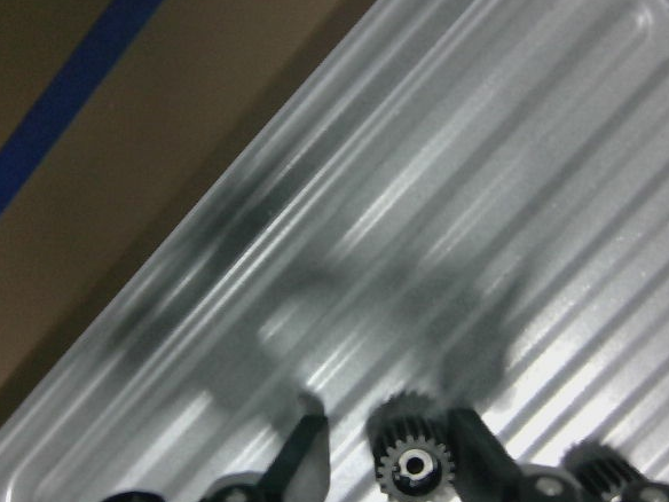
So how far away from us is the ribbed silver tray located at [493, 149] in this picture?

137 mm.

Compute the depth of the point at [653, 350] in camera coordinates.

143 mm.

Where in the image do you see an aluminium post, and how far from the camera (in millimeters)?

This photo doesn't show any aluminium post.

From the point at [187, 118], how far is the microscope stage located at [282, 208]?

I don't see any microscope stage in this image.

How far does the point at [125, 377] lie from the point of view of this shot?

144 mm.

